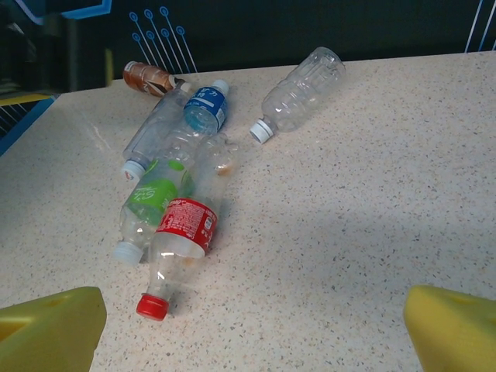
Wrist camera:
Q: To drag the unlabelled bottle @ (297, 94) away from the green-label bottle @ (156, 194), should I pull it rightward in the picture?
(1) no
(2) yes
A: (2) yes
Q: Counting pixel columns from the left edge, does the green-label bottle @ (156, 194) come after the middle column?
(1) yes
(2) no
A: (2) no
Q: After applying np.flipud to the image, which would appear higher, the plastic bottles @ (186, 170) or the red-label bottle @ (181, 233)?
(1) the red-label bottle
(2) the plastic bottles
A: (1) the red-label bottle
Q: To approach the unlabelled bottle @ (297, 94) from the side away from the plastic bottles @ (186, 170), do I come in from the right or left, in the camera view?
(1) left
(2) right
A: (2) right
